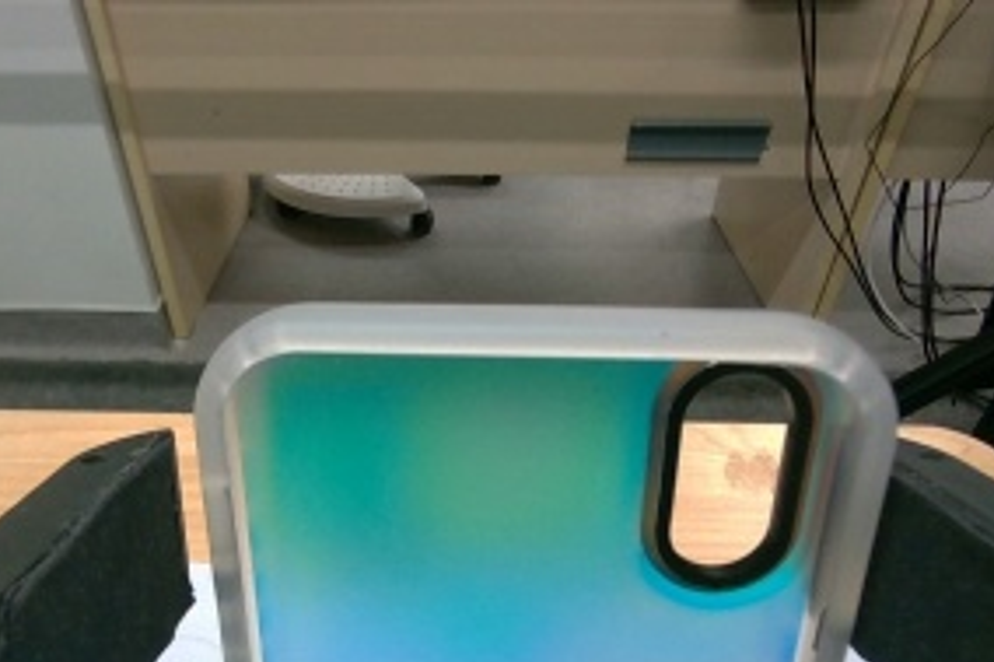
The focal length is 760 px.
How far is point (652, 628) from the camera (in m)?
0.097
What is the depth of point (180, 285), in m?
1.430
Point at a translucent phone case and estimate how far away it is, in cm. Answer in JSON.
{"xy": [516, 579], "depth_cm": 9.0}
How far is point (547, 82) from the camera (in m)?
1.141
